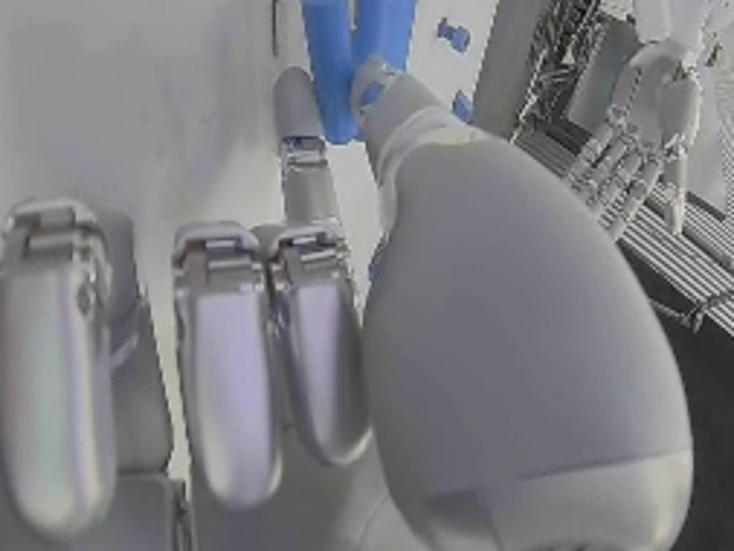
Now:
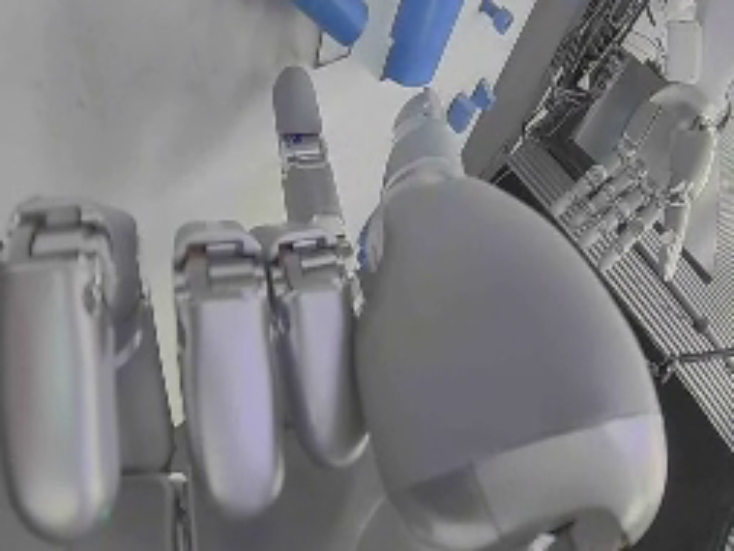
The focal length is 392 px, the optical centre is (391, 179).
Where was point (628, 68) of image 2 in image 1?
[609, 29]
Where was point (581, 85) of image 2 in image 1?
[566, 61]
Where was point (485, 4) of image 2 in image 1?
[442, 29]
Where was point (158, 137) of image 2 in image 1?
[147, 262]
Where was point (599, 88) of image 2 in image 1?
[583, 59]
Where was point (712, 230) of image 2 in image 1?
[717, 168]
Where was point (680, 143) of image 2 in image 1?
[666, 97]
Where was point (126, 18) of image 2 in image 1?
[96, 178]
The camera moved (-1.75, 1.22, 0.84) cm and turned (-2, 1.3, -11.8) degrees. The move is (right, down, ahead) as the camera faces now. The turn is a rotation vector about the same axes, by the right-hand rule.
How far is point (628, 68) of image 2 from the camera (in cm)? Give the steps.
Same point in image 1: (609, 29)
Lens distortion: too large to triangulate
Depth by eye ≈ 101.6 cm
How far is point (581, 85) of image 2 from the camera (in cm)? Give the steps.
Same point in image 1: (566, 61)
Lens distortion: too large to triangulate
Depth by eye ≈ 80.6 cm
